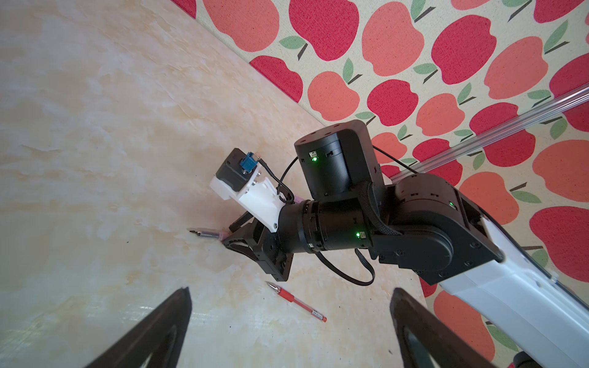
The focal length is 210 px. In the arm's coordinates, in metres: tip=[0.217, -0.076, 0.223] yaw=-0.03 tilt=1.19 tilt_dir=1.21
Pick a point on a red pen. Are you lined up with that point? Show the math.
Red pen: at (281, 292)
Spot straight below the gripper: (164, 318)
Error right in the picture ≈ 0.160 m
Error up in the picture ≈ 0.037 m
Picture right, in the arm's axes = (cos(yaw), sin(yaw)) = (cos(-0.03), sin(-0.03)) = (1.000, -0.030)
Picture up, in the arm's axes = (-sin(yaw), cos(yaw)) = (0.030, 1.000)
Move = error right · picture right + error up · picture up = 0.160 · (1.000, -0.030) + 0.037 · (0.030, 1.000) = (0.161, 0.032) m
New position = tip + move = (0.217, -0.076) + (0.161, 0.032) = (0.378, -0.044) m
Length of the move = √(0.161² + 0.032²) = 0.164 m
Lined up (within 0.02 m)? 0.164 ≥ 0.02, so no
